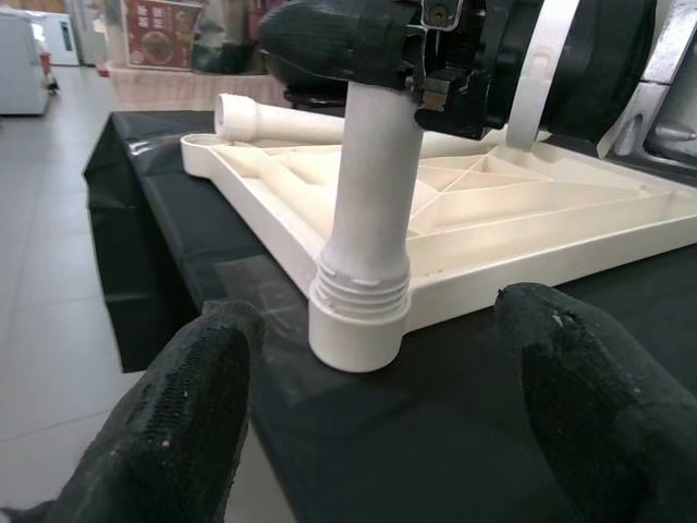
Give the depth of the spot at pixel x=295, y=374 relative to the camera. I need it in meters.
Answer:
about 0.235 meters
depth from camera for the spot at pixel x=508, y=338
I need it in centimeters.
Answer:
about 9.3 centimeters
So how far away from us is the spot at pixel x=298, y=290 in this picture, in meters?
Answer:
about 0.294 meters
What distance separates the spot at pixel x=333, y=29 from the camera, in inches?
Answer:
about 5.9 inches
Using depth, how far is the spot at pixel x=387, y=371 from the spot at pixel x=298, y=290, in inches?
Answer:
about 3.4 inches
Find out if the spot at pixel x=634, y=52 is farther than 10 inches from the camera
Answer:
no
